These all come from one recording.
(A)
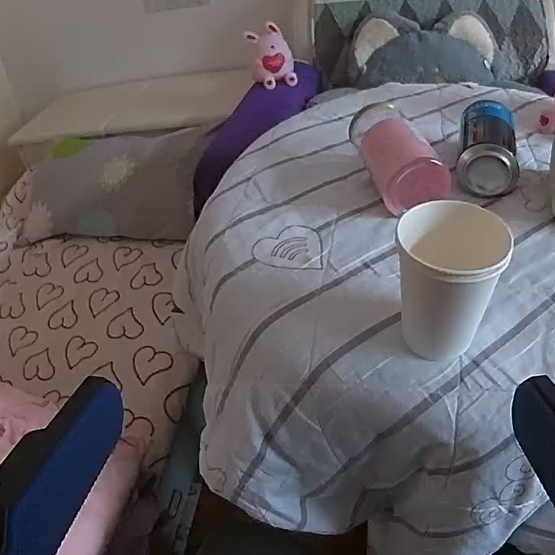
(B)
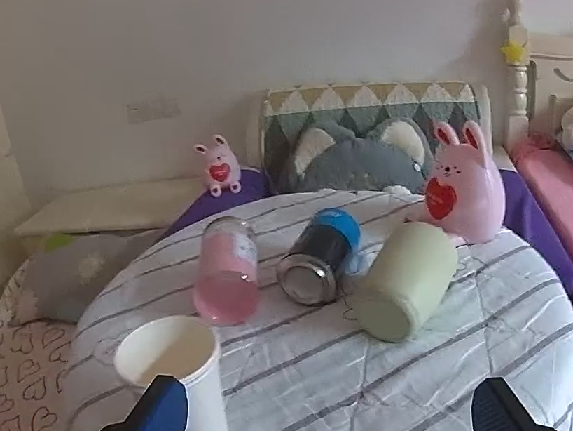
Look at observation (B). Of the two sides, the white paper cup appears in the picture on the left.
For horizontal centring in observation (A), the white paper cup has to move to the left.
